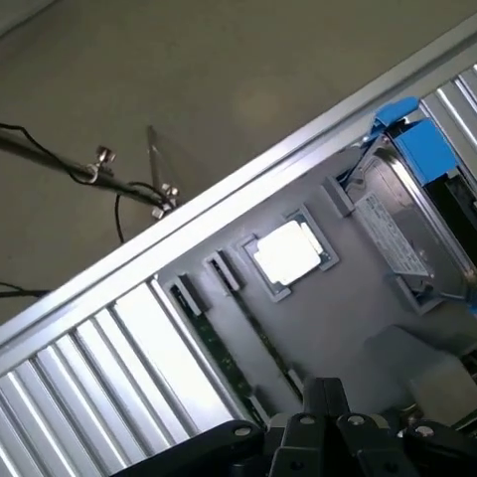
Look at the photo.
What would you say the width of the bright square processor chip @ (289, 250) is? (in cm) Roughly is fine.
5cm
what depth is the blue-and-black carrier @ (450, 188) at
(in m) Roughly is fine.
0.18m
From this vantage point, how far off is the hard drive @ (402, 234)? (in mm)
232mm
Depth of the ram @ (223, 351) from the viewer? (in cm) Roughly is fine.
32cm
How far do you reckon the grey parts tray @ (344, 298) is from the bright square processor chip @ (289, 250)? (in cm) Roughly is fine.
6cm
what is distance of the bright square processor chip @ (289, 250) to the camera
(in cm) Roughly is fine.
32cm
